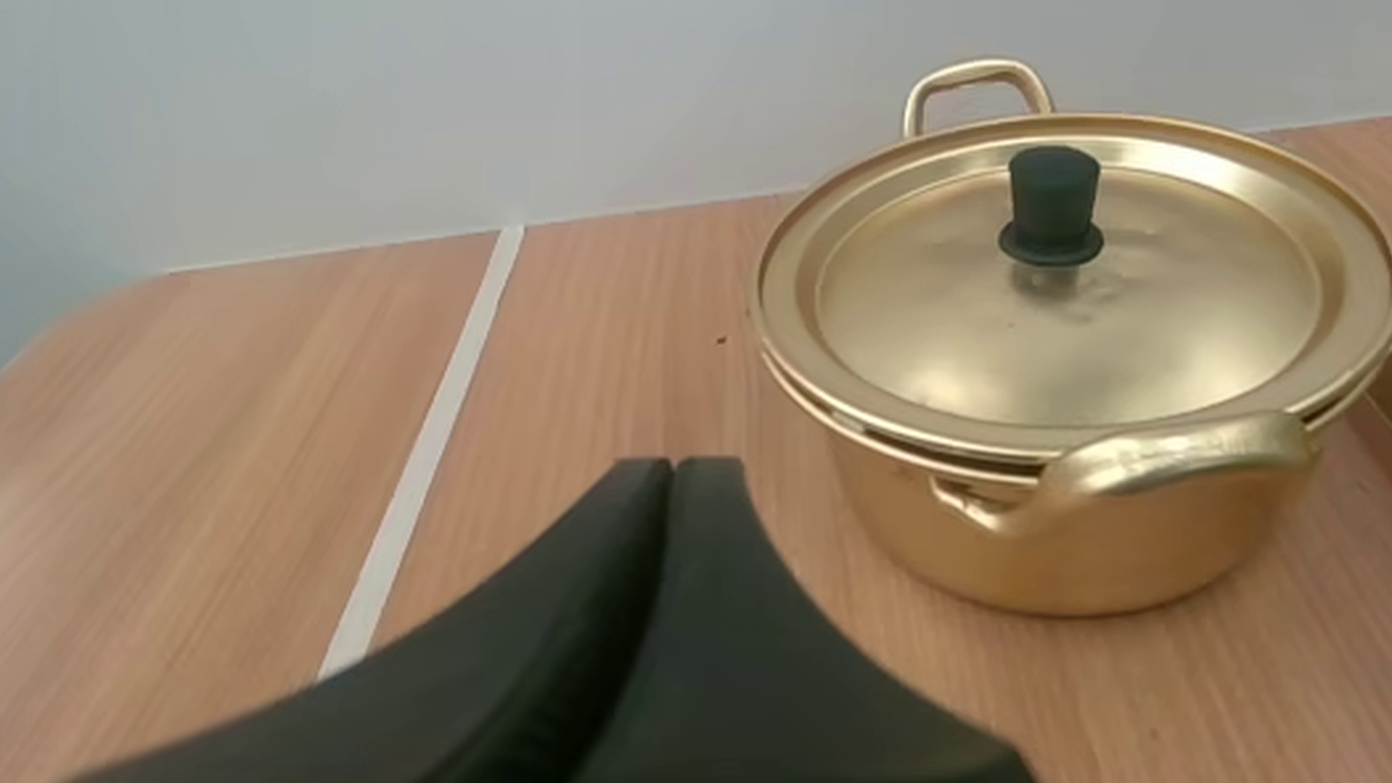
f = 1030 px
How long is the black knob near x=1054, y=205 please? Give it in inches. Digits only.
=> 1.3
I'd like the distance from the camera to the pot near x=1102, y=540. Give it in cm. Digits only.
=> 23.4
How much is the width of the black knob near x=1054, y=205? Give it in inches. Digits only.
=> 0.8
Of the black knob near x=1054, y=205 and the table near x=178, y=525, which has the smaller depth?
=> black knob
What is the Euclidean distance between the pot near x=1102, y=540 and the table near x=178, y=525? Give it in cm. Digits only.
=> 29.9
